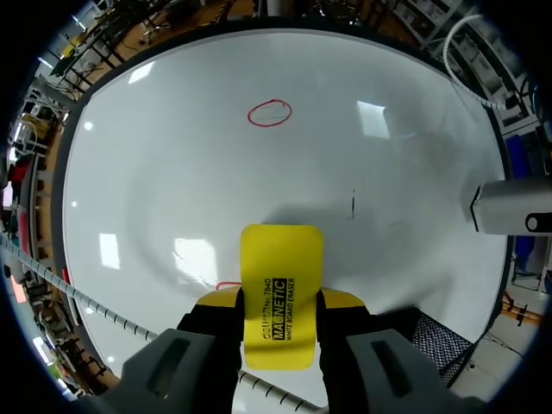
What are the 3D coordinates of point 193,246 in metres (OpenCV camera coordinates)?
(-0.074, 0.030, 0.141)

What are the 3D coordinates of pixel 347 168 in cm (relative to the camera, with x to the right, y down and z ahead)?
(5.6, -3.6, 14.4)

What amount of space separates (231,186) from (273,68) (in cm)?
13.4

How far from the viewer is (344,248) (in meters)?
0.141

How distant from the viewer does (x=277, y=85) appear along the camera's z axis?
14.7 centimetres

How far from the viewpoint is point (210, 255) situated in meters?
0.140

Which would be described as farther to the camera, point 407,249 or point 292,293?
point 407,249

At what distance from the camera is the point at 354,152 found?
0.473ft

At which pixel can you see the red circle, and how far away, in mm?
(270, 114), 145 mm

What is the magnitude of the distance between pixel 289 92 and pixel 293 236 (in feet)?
0.443

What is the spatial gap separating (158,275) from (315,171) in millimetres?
174

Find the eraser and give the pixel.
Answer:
(281, 258)

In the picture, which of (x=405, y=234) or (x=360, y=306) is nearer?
(x=360, y=306)

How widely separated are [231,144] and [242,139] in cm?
1.1

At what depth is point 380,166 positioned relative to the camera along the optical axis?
14.4cm

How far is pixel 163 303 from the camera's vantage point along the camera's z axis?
13.8 centimetres

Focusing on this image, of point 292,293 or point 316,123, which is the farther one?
point 316,123

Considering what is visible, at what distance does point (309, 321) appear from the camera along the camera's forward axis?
0.089 m

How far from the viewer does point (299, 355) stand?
0.086 metres
